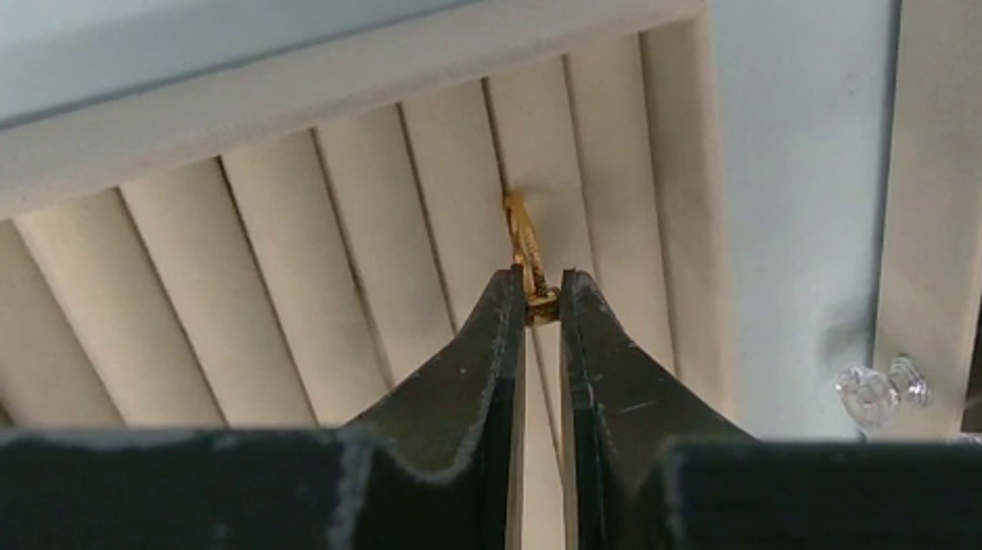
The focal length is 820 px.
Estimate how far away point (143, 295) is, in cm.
13.3
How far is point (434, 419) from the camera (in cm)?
8.1
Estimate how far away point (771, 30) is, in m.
0.177
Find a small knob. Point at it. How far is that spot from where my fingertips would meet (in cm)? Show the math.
Where the fingertips would meet: pixel (543, 283), depth ≈ 14.9 cm
Small knob: pixel (872, 396), depth ≈ 20.8 cm
Ahead = object depth − fingertip depth = 20.8 − 14.9 = 5.9 cm
Right of the fingertips ≈ 8.4 cm
Down from the fingertips ≈ 3.6 cm
Distance = √(ahead² + right² + down²) = √(5.9² + 8.4² + 3.6²) = 10.9 cm
